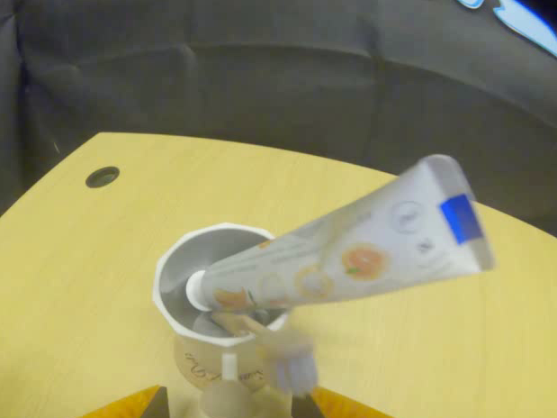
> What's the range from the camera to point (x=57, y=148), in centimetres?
57.1 centimeters.
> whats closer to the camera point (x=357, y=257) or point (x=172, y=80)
Point (x=357, y=257).
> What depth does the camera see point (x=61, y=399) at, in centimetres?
14.4 centimeters.
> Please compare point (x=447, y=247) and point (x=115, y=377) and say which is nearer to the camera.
Point (x=447, y=247).
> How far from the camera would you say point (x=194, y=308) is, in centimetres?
15.4 centimeters.
